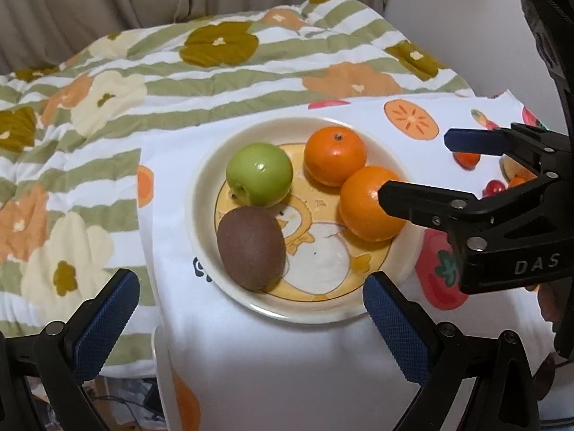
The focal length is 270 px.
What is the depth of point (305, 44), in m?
0.70
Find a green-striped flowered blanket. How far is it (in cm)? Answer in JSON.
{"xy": [55, 172], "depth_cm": 54.5}
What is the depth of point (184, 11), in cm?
88.7
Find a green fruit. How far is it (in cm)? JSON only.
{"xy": [259, 172], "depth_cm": 20.3}
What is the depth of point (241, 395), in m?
0.15
